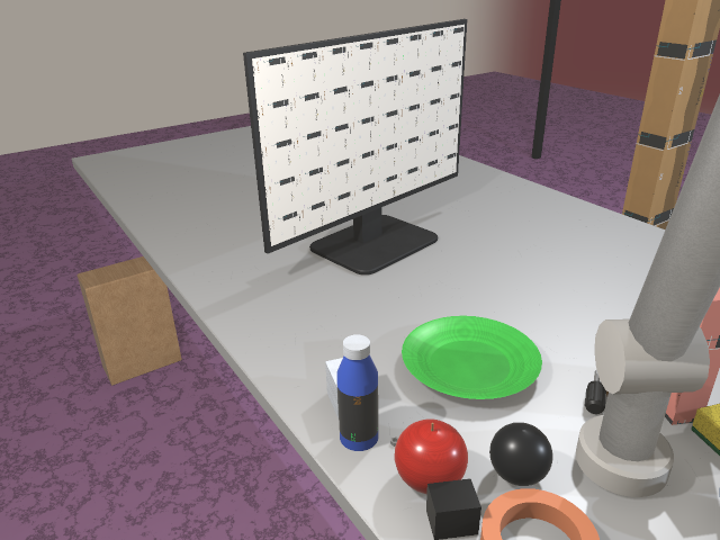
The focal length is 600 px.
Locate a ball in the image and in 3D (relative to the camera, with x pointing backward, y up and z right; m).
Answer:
(521, 453), at (-0.624, -0.191, 0.168)

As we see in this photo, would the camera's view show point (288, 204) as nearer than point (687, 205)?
No

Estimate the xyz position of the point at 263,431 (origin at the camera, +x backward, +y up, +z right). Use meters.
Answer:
(-1.751, -0.471, -0.281)

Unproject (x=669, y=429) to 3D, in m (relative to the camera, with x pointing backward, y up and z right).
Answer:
(-0.729, -0.194, 0.377)

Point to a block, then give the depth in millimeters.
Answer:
[452,509], 585 millimeters

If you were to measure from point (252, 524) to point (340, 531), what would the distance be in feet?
0.711

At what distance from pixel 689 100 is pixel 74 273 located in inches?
98.04

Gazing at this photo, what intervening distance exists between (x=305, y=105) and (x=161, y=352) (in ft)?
4.304

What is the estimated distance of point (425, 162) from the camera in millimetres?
1214

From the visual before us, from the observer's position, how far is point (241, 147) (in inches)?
70.20

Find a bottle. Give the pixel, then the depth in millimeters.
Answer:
(358, 395), 668 millimeters

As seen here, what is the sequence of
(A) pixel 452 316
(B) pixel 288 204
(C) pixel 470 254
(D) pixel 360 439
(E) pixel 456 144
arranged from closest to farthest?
1. (D) pixel 360 439
2. (A) pixel 452 316
3. (B) pixel 288 204
4. (C) pixel 470 254
5. (E) pixel 456 144

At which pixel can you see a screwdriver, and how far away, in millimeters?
[595,396], 750 millimeters

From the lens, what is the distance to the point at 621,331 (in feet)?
1.914

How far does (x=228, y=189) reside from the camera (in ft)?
4.855

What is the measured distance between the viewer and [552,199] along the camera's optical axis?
1.379 meters

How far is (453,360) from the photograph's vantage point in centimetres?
85.1

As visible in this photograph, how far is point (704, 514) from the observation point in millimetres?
621

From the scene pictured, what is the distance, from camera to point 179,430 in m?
1.762

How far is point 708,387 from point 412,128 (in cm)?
67.7

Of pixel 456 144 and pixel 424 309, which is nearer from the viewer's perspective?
pixel 424 309
